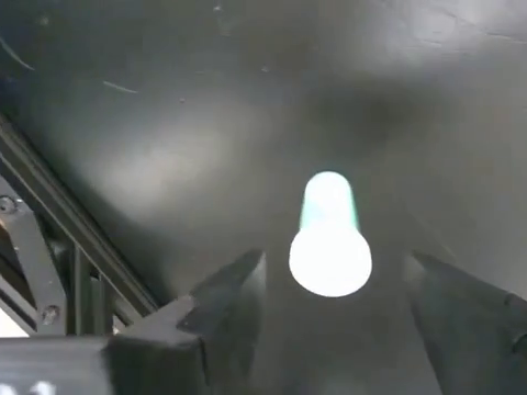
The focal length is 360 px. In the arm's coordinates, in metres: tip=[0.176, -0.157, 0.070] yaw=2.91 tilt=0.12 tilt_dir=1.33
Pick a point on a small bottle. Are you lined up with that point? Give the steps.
Small bottle: at (331, 255)
Spot straight below the gripper: (335, 248)
Gap right in the image ≈ -0.001 m
Gap up in the image ≈ -0.002 m
Image right, in the arm's axes = (cos(yaw), sin(yaw)) = (cos(2.91), sin(2.91)) = (-0.973, 0.230)
Image up, in the arm's axes = (-sin(yaw), cos(yaw)) = (-0.230, -0.973)
Move = gap right × image right + gap up × image up = -0.001 × (-0.973, 0.230) + (-0.002) × (-0.230, -0.973) = (0.001, 0.002) m
Target = tip + move = (0.176, -0.157) + (0.001, 0.002) = (0.177, -0.155) m
Length of the move = √(0.001² + 0.002²) = 0.002 m
Lined up (within 0.02 m)? 0.002 < 0.02, so yes
